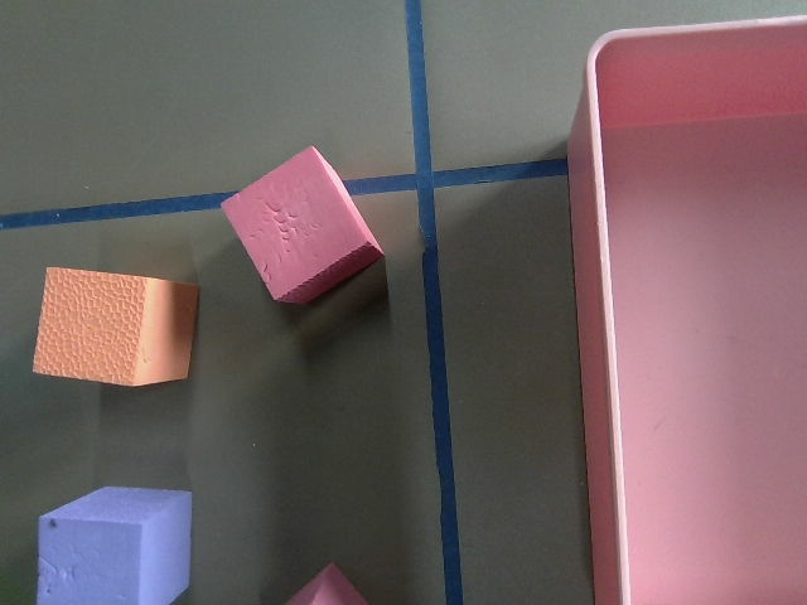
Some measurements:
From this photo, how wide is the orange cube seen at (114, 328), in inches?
2.3 inches

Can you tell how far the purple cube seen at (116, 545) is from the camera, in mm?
I'd estimate 317 millimeters.

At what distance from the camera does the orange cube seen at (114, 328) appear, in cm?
Looks like 31.8 centimeters.

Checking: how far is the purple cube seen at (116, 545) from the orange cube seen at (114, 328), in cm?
That's roughly 11.8 centimeters.

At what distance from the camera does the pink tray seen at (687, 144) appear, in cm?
It's about 34.7 centimeters away.

